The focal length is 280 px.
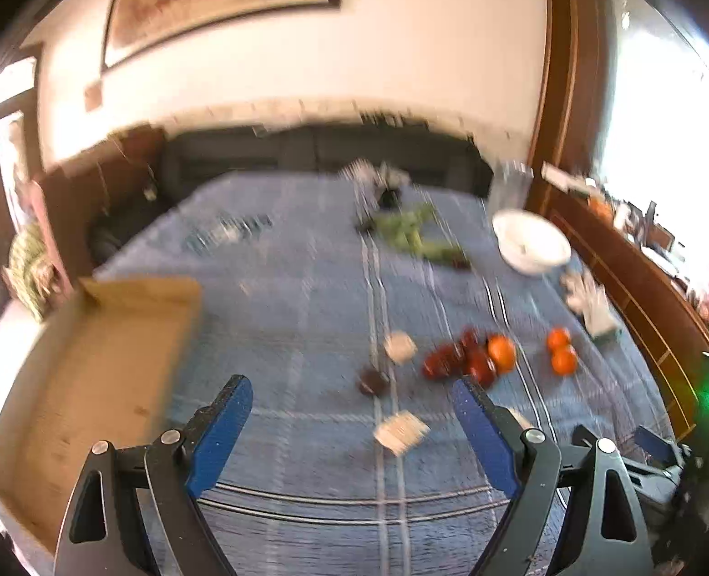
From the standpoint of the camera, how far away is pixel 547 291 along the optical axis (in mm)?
364

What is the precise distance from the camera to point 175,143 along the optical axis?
125.0 centimetres

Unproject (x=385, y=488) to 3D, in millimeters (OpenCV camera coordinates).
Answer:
(22, 140, 158)

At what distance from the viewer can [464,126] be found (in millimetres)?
1300

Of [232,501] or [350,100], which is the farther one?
[350,100]

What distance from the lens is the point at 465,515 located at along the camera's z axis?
138mm

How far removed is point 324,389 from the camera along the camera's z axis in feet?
0.732

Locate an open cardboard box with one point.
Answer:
(95, 358)

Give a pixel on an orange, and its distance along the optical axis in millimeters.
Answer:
[502,352], 235 millimeters

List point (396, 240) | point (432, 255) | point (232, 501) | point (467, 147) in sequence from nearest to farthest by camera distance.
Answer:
point (232, 501) < point (432, 255) < point (396, 240) < point (467, 147)

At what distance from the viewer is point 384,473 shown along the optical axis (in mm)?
168

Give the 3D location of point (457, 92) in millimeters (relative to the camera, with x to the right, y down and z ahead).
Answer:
(564, -1085, 1193)

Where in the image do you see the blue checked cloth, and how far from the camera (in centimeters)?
(309,313), 29.4 centimeters

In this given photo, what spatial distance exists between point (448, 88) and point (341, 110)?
609 mm

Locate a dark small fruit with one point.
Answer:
(373, 381)

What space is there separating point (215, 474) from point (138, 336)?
252mm

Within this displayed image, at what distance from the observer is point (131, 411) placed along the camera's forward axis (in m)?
0.164

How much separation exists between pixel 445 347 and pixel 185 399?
0.238 metres

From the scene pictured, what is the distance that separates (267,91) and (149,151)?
0.809 meters

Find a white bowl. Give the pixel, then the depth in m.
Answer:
(532,242), 0.444 m

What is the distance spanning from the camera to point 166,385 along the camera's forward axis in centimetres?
17.0

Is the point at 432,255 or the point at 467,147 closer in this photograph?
the point at 432,255
